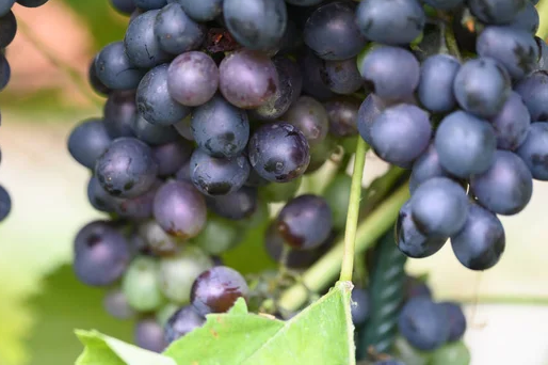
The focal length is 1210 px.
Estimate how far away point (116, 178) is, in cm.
35.2
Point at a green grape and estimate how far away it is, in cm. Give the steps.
Position in the image: (182, 272)
Edge pixels: (166, 297), (199, 248)
Span in the image = √((199 − 166)² + (297 − 248)²) = 59 px
True span ≈ 1.9 cm
Distance from the camera = focal length × true span / span in the image = 1210 × 1.9 / 59 = 39.0 cm
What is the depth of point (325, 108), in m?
0.355
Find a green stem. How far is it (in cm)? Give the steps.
Position in the image: (353, 212)
Edge pixels: (345, 280), (360, 137)
Span in the image = √((360 − 345)² + (280 − 137)²) = 144 px
True span ≈ 4.0 cm
Distance from the camera = focal length × true span / span in the image = 1210 × 4.0 / 144 = 33.6 cm
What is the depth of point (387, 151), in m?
0.305
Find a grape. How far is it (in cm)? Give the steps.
Position in the image: (390, 16)
Edge pixels: (356, 13), (424, 18)
Span in the image = √((424 − 356)² + (18 − 13)²) = 68 px
True span ≈ 1.7 cm
Distance from the camera = focal length × true span / span in the image = 1210 × 1.7 / 68 = 30.2 cm
